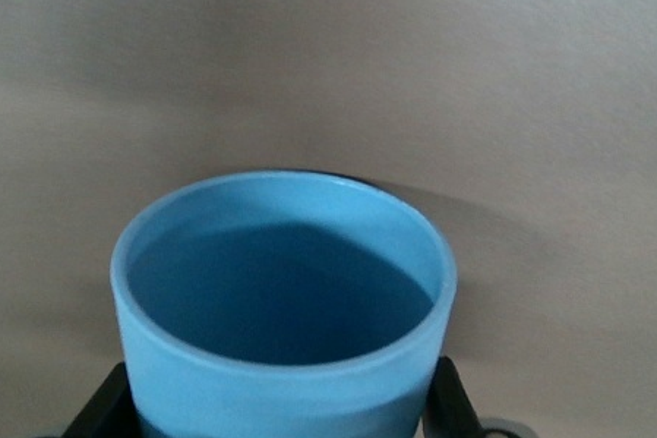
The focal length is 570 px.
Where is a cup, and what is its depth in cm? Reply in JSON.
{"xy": [284, 296], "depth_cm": 17.2}
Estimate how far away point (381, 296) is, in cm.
16.1
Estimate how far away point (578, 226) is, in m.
0.160
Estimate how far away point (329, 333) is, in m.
0.174
